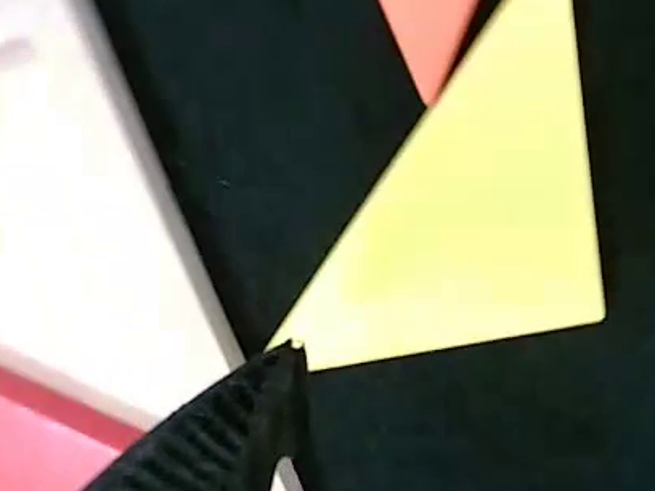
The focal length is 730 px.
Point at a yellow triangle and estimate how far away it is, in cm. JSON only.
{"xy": [485, 214], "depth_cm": 13.5}
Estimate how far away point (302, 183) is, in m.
0.142
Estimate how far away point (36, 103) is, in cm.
13.9
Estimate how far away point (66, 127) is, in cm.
13.9
